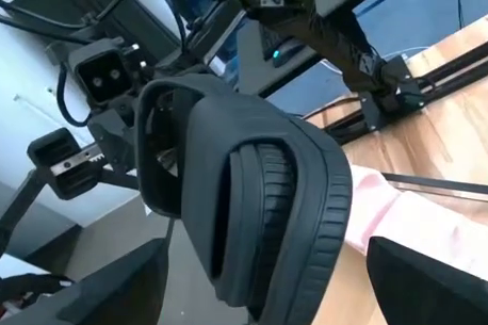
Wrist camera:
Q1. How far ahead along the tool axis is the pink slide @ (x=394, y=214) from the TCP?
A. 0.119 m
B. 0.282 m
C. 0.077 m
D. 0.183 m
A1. B

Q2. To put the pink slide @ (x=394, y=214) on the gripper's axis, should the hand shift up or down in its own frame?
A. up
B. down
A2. B

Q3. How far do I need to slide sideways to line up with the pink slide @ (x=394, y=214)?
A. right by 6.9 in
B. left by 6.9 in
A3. A

